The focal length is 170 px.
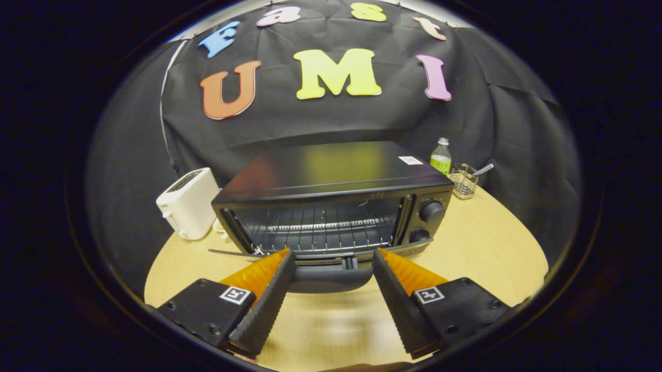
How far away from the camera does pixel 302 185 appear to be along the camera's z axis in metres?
0.20

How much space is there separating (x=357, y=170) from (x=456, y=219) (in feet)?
1.14

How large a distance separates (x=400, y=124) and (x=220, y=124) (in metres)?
0.80

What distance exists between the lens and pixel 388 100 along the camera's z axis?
0.58 metres

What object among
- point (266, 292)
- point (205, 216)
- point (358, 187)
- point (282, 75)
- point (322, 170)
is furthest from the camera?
point (282, 75)

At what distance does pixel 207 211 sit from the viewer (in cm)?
38.0

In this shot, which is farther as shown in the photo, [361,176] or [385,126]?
[385,126]

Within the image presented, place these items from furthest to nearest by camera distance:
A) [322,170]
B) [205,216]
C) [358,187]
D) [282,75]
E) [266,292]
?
[282,75] > [205,216] > [322,170] > [358,187] > [266,292]

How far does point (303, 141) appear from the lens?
0.65 m

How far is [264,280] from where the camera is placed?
8.4 centimetres

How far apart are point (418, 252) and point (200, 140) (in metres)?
0.97

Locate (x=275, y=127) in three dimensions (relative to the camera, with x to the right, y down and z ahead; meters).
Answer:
(-0.248, -0.289, 0.610)

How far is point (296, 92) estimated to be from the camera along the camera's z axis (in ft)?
1.81

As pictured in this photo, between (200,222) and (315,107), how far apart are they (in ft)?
2.04

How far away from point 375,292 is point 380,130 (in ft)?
2.16

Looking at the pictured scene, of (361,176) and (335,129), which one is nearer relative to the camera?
(361,176)

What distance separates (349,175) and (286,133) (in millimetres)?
521

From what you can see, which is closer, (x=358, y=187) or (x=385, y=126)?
(x=358, y=187)

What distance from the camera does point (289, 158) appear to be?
0.995 ft

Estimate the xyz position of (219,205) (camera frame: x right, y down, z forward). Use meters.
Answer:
(-0.152, 0.024, 0.178)

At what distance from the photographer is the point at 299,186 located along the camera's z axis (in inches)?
7.77

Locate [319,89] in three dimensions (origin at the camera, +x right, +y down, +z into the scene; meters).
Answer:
(-0.066, -0.462, 0.555)

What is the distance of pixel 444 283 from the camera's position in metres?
0.06
